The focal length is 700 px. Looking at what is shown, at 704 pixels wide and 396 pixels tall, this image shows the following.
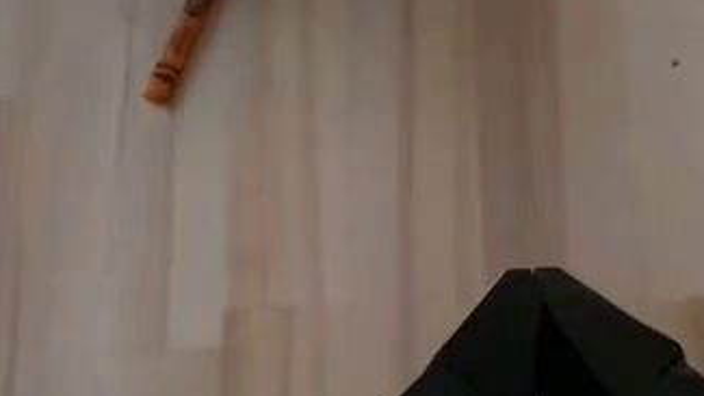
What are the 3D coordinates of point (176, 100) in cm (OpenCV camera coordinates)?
(-6.3, -3.6, 27.4)

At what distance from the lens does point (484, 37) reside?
22.2 centimetres

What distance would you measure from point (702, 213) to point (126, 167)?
204 mm

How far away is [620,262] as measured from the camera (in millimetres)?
191

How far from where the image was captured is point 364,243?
22.9cm

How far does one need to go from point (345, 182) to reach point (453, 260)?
0.152 feet

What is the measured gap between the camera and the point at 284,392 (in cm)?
23.3

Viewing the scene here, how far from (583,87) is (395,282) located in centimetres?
8.4

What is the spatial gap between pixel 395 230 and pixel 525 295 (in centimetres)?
13.6

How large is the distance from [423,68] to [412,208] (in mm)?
47

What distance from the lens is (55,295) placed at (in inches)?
11.12

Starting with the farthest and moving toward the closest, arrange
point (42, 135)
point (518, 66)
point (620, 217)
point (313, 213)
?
1. point (42, 135)
2. point (313, 213)
3. point (518, 66)
4. point (620, 217)

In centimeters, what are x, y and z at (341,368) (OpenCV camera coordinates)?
(-0.3, 5.4, 22.5)

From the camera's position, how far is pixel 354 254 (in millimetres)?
230

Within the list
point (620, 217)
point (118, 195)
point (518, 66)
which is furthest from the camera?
point (118, 195)

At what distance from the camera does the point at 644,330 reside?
0.077 metres

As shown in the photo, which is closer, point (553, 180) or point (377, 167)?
point (553, 180)

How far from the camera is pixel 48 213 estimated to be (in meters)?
0.291

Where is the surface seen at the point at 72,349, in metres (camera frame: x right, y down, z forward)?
(-0.098, 0.054, 0.274)

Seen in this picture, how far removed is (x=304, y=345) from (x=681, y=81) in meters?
0.143

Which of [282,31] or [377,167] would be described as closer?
[377,167]

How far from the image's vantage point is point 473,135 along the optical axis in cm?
21.8

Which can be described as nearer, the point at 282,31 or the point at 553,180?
the point at 553,180
